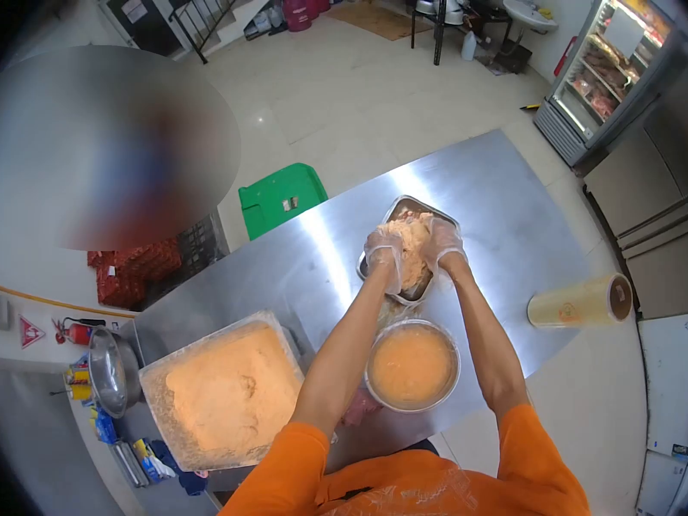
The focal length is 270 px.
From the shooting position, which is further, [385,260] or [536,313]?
[536,313]

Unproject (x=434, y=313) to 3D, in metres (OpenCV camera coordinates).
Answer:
(0.206, 0.127, 0.569)

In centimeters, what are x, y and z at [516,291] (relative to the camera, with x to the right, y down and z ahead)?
(45.8, 8.9, 59.1)

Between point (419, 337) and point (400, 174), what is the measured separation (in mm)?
471

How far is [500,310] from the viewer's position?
611 mm

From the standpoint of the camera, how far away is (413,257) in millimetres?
605

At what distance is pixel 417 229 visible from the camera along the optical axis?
2.034 feet

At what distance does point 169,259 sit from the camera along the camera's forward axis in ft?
5.165

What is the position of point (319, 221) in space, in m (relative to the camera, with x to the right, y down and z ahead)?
(-0.069, -0.103, 0.748)

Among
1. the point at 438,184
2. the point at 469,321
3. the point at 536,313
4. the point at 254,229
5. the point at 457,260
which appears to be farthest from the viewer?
the point at 254,229

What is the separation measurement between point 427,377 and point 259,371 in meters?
0.434

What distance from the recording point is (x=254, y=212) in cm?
112.7

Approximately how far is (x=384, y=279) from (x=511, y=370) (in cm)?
27.3

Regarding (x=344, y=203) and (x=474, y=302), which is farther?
(x=344, y=203)

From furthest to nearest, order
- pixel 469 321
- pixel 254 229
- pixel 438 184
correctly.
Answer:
pixel 254 229, pixel 438 184, pixel 469 321

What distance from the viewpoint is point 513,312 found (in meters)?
0.592

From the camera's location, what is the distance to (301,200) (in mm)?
1108

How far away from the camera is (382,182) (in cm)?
75.9

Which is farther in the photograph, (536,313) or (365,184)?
(365,184)

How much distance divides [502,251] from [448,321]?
26.3cm

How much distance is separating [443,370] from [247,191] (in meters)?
1.095

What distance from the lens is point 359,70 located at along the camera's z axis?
202.7 centimetres

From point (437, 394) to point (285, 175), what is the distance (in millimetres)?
1050
